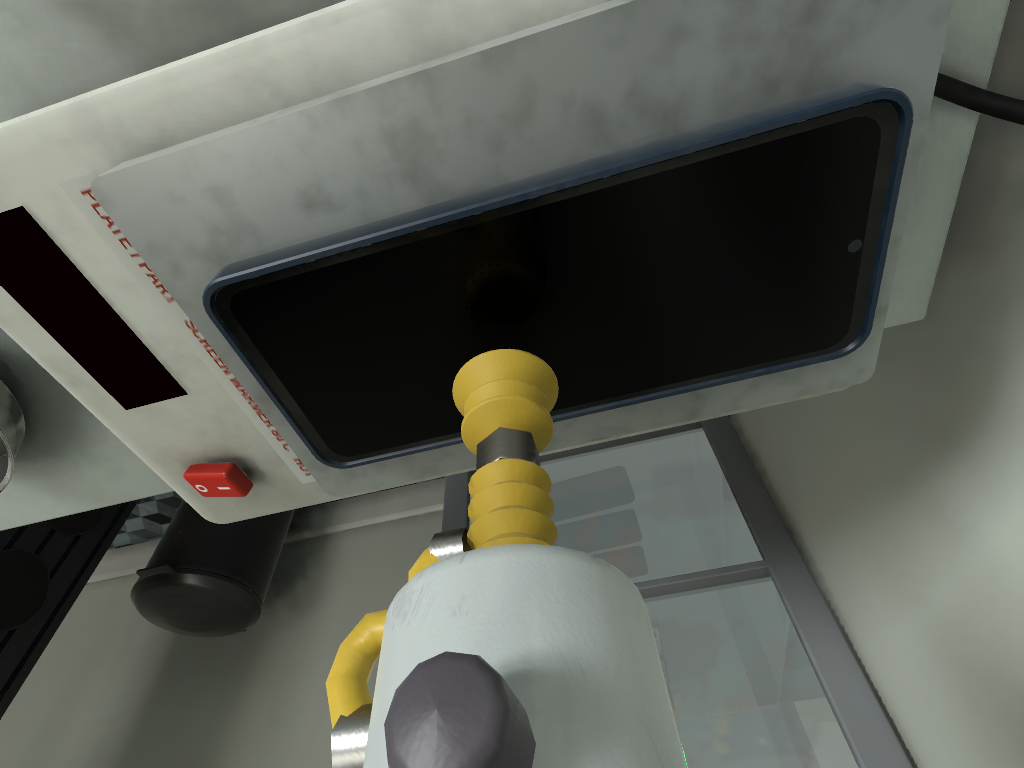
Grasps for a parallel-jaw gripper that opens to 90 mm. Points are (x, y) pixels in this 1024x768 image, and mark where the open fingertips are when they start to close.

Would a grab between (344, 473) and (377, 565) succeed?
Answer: No

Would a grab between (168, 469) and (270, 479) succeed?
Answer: No

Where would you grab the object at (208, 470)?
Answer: [[189, 442], [247, 503]]

